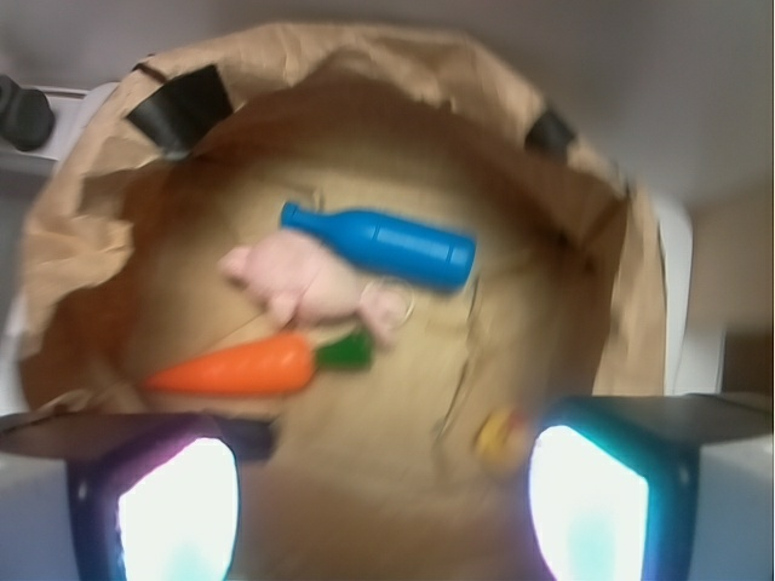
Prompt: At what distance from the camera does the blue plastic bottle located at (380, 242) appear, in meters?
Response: 0.221

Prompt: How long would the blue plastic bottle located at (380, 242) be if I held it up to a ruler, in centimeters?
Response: 11.1

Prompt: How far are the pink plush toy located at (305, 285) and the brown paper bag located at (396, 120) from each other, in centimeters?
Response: 10.5

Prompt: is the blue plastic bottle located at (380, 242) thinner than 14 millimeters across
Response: nope

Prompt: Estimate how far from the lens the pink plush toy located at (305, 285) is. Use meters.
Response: 0.205

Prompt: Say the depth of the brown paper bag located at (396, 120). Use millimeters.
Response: 220

